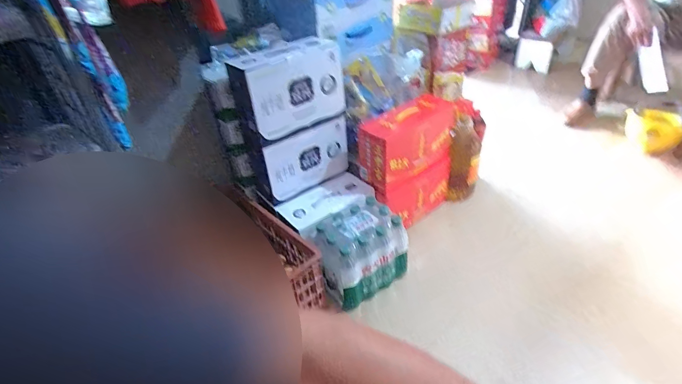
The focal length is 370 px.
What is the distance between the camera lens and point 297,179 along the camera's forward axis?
119.0cm

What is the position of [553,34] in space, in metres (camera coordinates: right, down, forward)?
(1.321, -0.978, 2.324)

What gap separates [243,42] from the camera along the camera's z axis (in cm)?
111.0

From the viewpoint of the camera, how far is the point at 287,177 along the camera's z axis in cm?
116.9

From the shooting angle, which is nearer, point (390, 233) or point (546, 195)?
point (390, 233)

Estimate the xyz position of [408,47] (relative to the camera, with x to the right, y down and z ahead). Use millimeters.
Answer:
(227, -490, 1270)

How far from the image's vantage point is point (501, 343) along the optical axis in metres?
1.267

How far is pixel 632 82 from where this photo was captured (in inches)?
79.92

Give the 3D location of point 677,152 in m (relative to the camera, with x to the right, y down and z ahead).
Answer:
(1.466, -0.172, 1.632)

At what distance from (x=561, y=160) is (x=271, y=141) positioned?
1.342 metres

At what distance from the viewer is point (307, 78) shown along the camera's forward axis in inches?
41.09

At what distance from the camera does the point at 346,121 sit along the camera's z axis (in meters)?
1.178

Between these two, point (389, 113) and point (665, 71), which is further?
point (665, 71)

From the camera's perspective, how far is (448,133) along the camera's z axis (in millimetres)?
1308

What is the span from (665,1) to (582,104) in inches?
22.68

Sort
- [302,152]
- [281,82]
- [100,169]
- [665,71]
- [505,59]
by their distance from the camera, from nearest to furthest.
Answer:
[100,169] < [281,82] < [302,152] < [665,71] < [505,59]

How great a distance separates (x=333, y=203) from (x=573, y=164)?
119.2 centimetres

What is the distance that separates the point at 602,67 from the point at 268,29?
1.630 metres

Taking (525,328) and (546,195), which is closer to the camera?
(525,328)

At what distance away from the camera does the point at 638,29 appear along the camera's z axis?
1663mm

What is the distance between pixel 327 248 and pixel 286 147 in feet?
1.091

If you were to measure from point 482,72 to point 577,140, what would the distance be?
88.0cm

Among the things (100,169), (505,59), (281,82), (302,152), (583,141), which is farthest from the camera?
(505,59)
